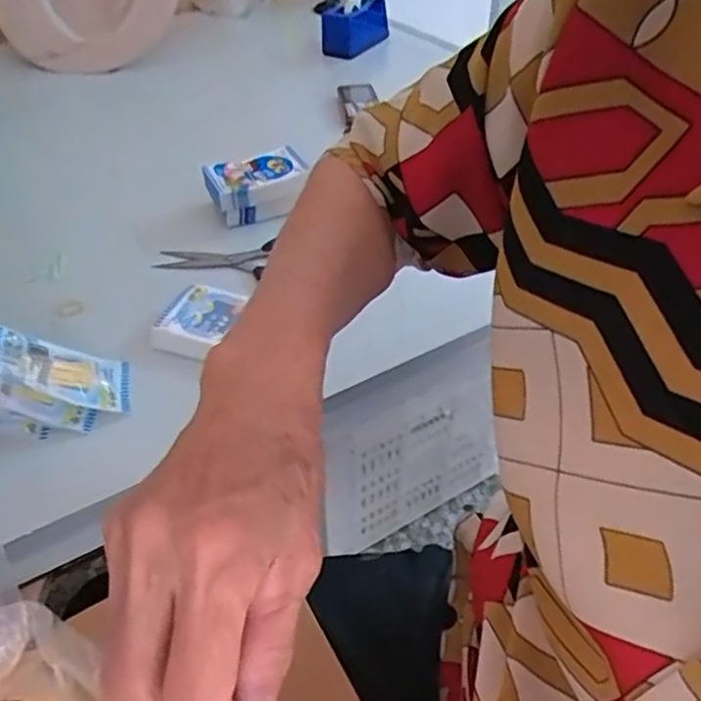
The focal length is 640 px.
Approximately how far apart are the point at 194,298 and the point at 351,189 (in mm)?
273

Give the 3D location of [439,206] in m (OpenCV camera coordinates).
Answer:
(0.046, -0.075, 0.332)

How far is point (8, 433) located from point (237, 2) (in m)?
1.479

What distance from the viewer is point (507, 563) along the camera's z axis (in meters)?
0.351

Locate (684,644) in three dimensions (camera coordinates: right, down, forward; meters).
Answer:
(0.106, 0.093, 0.202)

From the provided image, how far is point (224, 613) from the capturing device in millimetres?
181

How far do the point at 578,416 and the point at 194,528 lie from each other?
0.144m

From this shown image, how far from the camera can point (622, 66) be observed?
21.5cm

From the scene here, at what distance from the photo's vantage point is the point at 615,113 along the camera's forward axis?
0.715ft

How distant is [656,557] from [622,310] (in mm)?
83

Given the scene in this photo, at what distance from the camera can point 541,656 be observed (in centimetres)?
29.1

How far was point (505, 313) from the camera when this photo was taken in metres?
0.268

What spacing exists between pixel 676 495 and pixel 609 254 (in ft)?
0.275

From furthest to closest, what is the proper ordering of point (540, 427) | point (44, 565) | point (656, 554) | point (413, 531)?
point (413, 531) → point (44, 565) → point (540, 427) → point (656, 554)

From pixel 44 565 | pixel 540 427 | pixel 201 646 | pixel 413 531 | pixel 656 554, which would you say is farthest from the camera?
pixel 413 531

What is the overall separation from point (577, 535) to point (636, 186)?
0.412ft

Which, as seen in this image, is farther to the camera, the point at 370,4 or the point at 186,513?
the point at 370,4

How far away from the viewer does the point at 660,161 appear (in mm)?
213

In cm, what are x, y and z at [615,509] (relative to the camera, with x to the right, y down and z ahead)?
(9.3, 5.6, 22.3)

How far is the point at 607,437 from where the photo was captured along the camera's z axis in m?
0.228

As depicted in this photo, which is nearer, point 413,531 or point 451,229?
point 451,229

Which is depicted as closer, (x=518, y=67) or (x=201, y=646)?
(x=201, y=646)

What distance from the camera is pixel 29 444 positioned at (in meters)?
0.491
